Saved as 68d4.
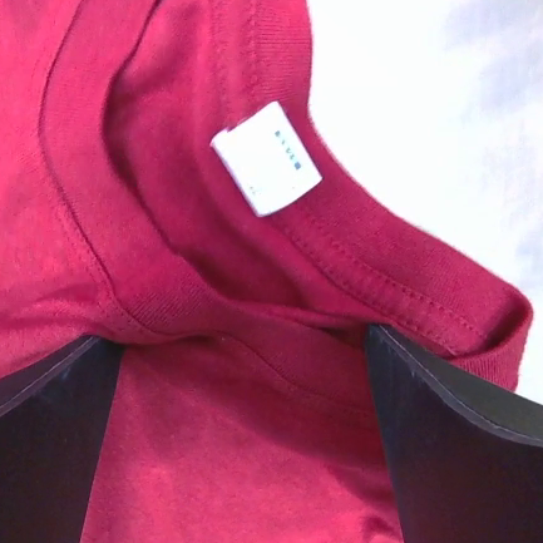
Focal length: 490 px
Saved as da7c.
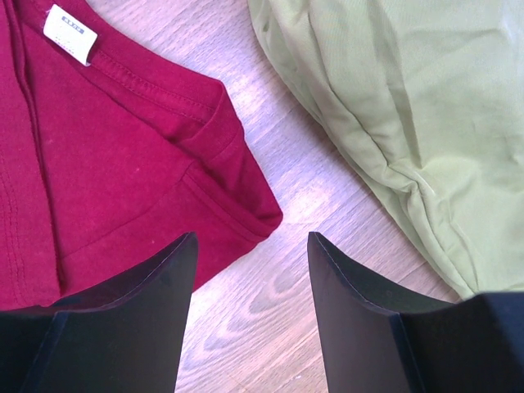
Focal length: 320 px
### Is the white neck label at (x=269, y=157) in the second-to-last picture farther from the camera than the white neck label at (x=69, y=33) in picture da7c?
no

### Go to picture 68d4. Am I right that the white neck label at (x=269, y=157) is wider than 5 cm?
no

